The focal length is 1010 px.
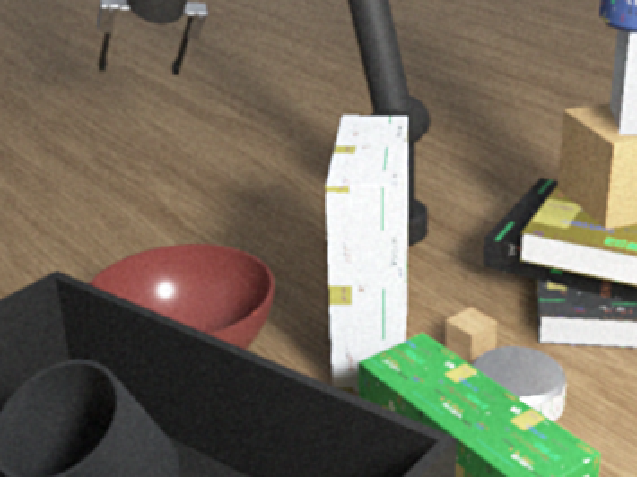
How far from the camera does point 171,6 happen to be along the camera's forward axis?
45.29 inches

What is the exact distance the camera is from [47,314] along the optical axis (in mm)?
885

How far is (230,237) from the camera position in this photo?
1.189 meters

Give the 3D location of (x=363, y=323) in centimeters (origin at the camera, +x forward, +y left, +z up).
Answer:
(88.1, -3.9, -7.4)

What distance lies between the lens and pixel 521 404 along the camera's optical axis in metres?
0.782

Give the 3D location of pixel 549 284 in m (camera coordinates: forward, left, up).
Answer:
(1.009, -0.233, -0.046)

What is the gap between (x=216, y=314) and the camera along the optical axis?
1.019 metres

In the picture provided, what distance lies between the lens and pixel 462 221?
1203mm

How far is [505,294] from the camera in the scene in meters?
1.053

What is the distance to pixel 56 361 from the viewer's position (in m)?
0.908

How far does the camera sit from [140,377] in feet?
2.822
